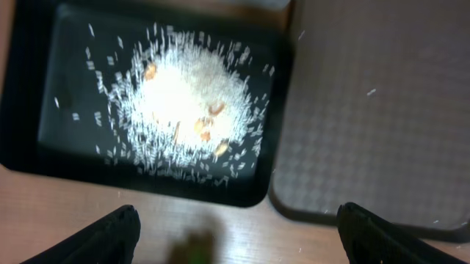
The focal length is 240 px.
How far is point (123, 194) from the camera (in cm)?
27.7
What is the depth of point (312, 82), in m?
0.28
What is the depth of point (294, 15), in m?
0.27
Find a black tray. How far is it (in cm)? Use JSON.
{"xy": [48, 142], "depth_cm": 26.4}
